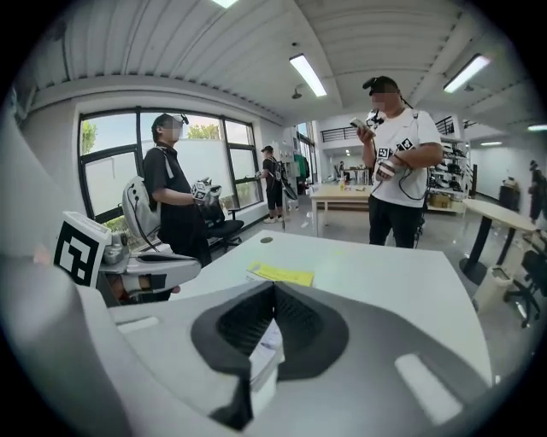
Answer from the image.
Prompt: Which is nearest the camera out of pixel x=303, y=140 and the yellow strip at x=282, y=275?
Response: The closer one is the yellow strip at x=282, y=275.

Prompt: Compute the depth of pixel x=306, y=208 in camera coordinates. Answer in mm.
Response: The camera is 3637 mm from pixel x=306, y=208.

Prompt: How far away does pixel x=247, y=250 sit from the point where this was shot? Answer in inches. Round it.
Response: I'd estimate 20 in.

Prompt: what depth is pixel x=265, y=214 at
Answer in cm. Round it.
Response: Roughly 335 cm.

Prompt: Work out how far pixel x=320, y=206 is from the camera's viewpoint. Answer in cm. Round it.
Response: 356 cm or so.

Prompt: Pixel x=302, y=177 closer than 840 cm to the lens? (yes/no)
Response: Yes

